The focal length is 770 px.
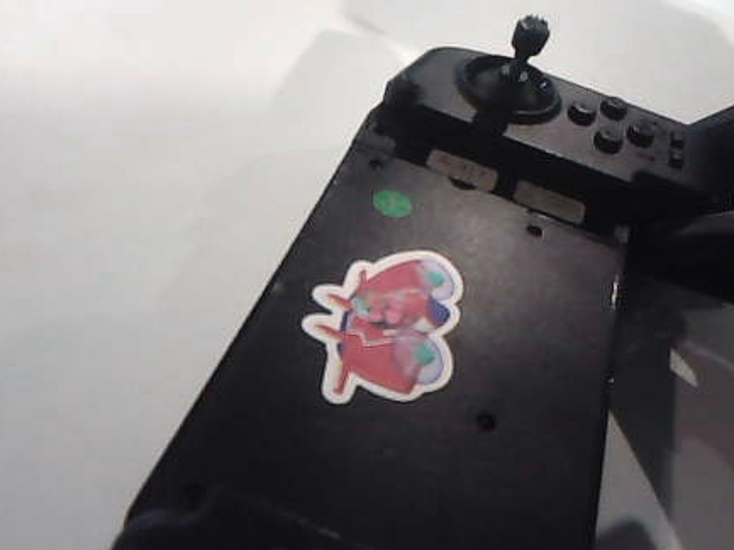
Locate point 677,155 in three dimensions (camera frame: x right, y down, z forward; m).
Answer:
(0.089, -0.034, 0.220)

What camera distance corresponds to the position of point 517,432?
0.157 meters

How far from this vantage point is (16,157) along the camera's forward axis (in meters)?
0.210

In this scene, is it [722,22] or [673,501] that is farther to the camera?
[722,22]

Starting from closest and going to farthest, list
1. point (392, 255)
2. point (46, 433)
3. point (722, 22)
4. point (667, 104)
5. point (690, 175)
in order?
point (46, 433) < point (392, 255) < point (690, 175) < point (667, 104) < point (722, 22)

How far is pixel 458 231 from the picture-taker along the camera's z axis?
0.195 meters

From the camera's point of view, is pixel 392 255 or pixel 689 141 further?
pixel 689 141

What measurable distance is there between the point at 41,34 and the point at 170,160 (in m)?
0.066

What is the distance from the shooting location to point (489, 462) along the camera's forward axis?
5.93 inches

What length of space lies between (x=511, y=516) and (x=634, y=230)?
10.7cm

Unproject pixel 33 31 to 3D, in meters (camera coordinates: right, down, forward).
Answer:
(-0.106, -0.077, 0.246)

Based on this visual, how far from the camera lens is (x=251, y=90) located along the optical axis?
0.257 m

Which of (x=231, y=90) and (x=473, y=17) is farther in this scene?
(x=473, y=17)

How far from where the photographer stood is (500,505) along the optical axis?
0.475 ft

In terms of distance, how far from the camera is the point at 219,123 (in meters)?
0.242

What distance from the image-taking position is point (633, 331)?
23.1 centimetres

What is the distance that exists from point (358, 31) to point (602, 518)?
0.200 metres

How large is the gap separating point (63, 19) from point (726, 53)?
30.2cm

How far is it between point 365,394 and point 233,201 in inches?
3.52

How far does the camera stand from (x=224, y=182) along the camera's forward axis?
0.740ft

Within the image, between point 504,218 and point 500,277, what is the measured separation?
0.88 inches

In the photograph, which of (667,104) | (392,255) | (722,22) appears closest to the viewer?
(392,255)

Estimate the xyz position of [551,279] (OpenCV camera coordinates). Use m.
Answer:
(0.046, 0.001, 0.191)
